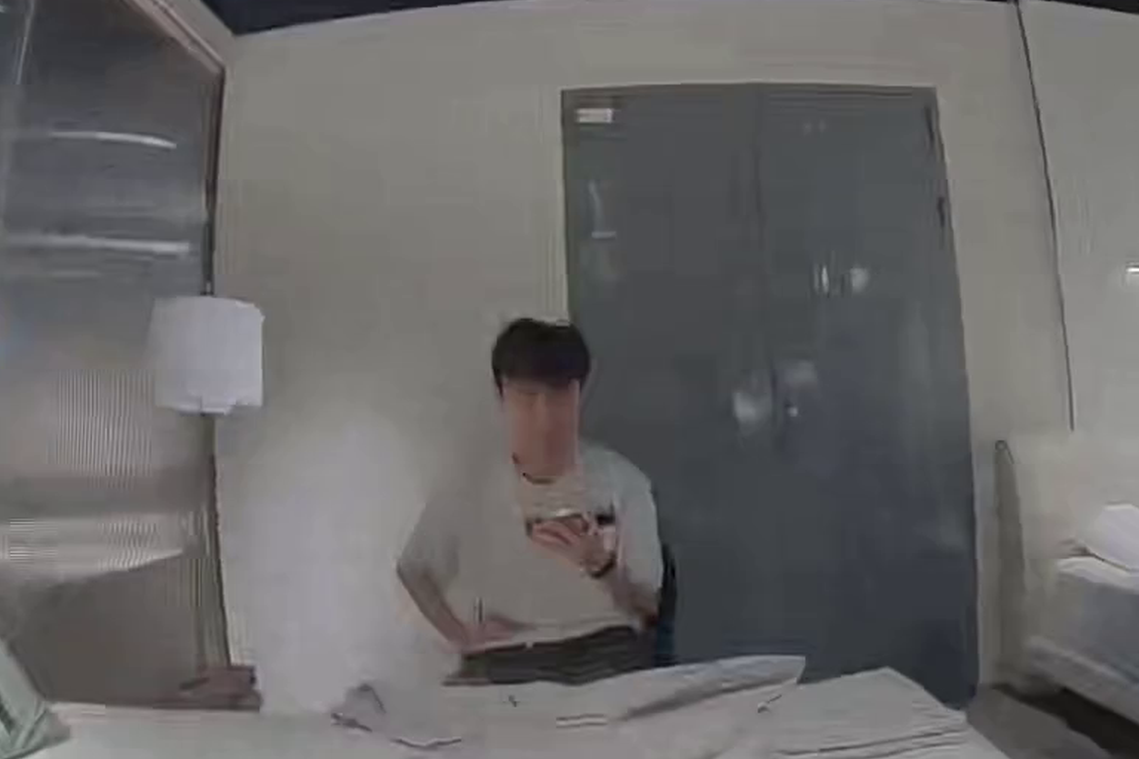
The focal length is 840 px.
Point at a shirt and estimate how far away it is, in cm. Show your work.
Position in the image: (472, 547)
Edge pixels: (521, 475), (539, 640)
Size in pixels = √((539 − 521)² + (640 − 475)²) = 166 px
Physical size ≈ 34.7 cm
Distance from the camera = focal length × physical size ÷ size in pixels = 840 × 34.7 ÷ 166 = 175.6 cm
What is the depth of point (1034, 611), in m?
2.774
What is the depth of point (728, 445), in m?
2.983
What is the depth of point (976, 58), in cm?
303.3
